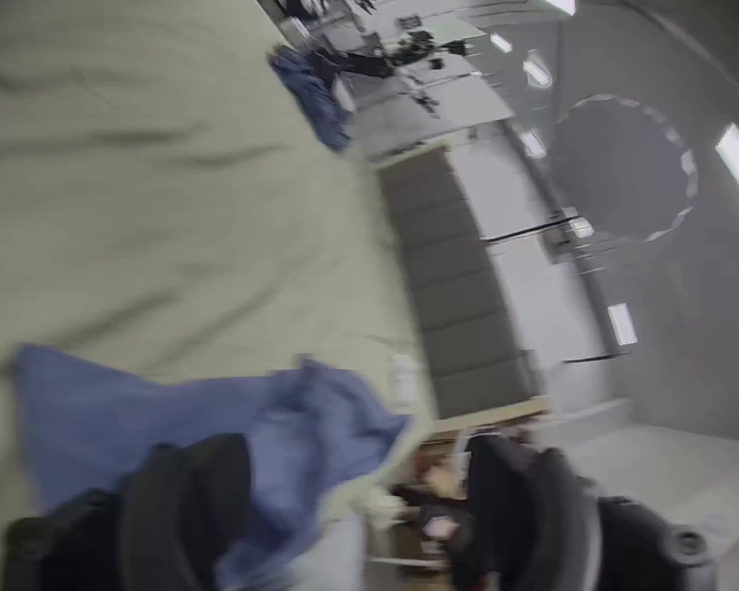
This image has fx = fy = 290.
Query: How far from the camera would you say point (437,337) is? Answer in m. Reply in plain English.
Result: It's about 1.009 meters away.
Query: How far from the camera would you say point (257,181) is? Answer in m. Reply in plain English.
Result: It's about 0.371 meters away.
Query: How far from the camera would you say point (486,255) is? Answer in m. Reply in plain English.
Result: It's about 1.030 meters away.
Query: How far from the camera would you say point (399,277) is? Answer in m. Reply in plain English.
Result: It's about 1.114 meters away.
